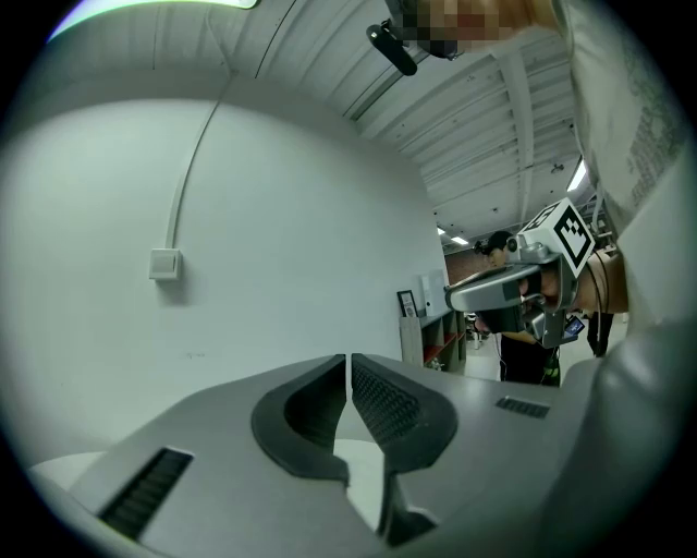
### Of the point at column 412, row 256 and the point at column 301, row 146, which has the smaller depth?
the point at column 301, row 146

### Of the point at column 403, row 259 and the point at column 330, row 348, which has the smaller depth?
the point at column 330, row 348

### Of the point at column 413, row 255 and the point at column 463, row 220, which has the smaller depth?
the point at column 413, row 255

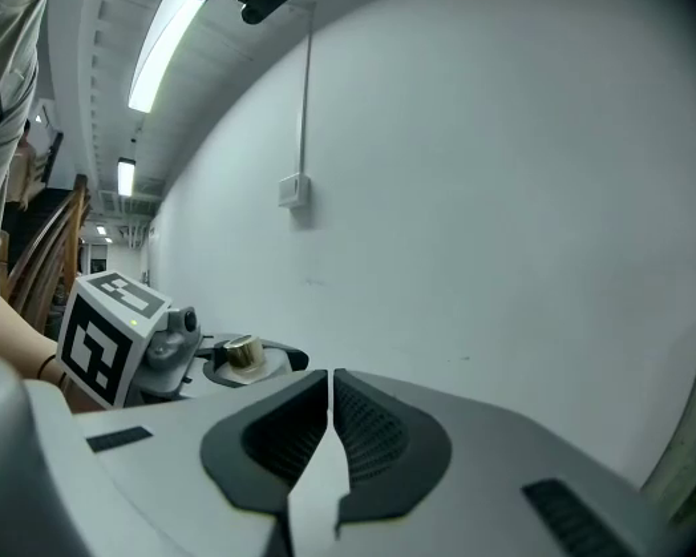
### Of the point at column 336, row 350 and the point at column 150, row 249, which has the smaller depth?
the point at column 336, row 350

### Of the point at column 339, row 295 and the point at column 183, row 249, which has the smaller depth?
the point at column 339, row 295

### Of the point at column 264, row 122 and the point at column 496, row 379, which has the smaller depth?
the point at column 496, row 379

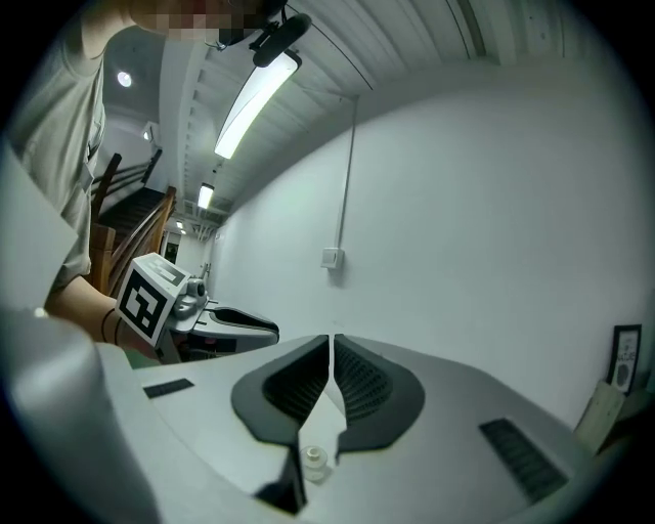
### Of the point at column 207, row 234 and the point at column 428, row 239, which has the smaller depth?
the point at column 428, row 239

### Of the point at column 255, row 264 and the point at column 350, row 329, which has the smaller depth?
the point at column 350, row 329

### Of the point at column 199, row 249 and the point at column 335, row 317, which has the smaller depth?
the point at column 335, row 317

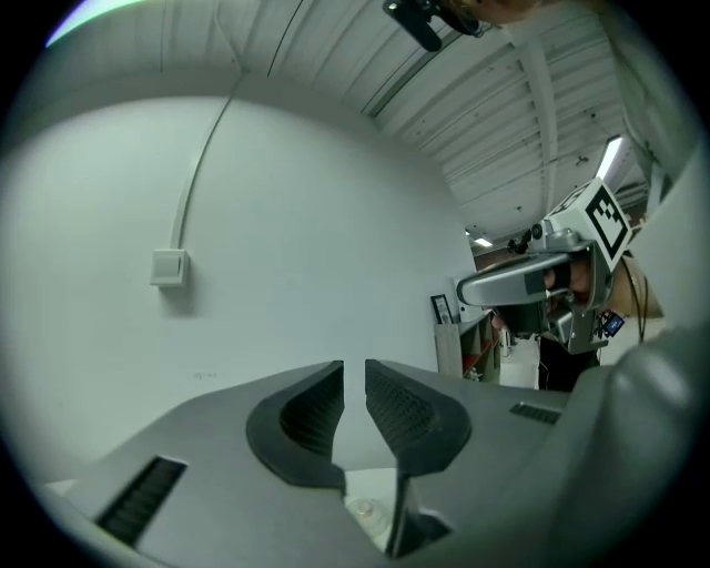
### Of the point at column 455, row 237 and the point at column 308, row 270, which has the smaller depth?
the point at column 308, row 270

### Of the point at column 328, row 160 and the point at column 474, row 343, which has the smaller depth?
the point at column 328, row 160

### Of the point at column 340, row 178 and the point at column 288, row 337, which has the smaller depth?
the point at column 288, row 337

